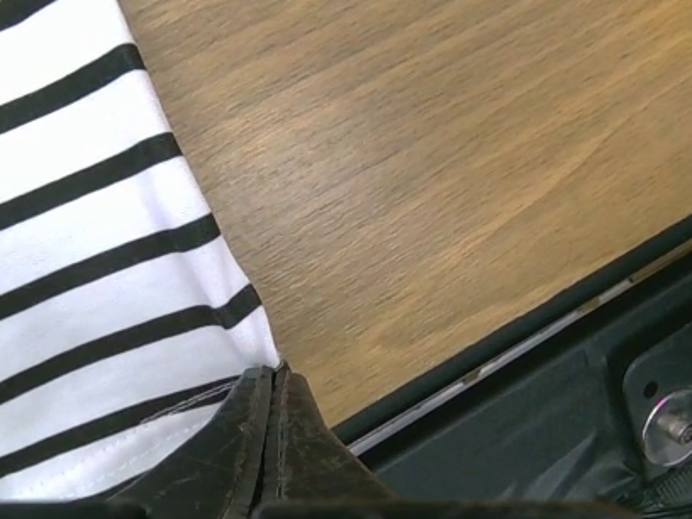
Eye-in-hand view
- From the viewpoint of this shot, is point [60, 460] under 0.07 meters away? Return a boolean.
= false
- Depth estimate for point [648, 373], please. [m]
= 0.233
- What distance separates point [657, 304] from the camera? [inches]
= 9.2
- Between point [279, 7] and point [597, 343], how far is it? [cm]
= 14.9
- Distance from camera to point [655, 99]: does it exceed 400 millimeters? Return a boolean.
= false
